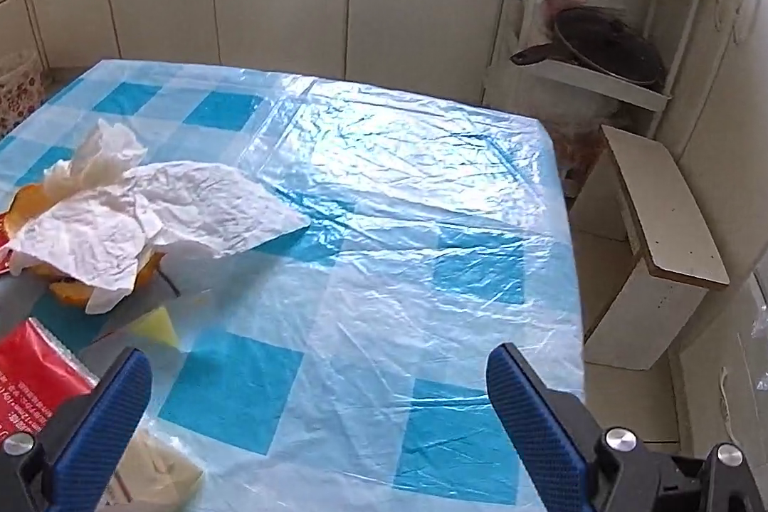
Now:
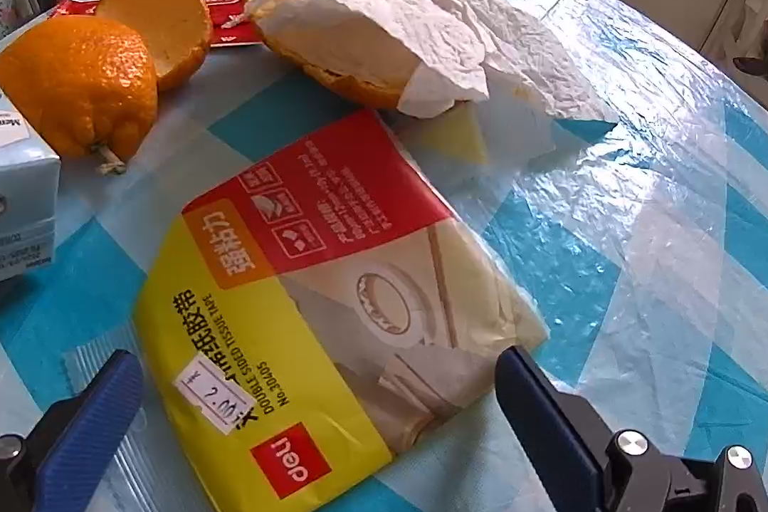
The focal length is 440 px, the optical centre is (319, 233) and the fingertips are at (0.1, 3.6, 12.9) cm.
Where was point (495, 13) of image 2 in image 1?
[172, 185]
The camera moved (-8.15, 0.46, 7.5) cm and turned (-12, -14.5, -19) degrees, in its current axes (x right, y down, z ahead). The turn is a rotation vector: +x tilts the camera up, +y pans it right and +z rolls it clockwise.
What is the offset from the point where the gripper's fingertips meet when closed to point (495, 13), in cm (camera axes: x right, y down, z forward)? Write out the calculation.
Match in image 1: (172, 185)
Lens distortion: too large to triangulate
Estimated depth ≈ 17.1 cm
Right of the camera ≈ 8.0 cm
Down from the camera ≈ -10.0 cm
Offset = (right, down, depth) - fingertips = (8.0, -10.0, 17.1) - (0.1, 3.6, 12.9) = (7.9, -13.6, 4.2) cm
Would the fingertips close on that exact spot? no
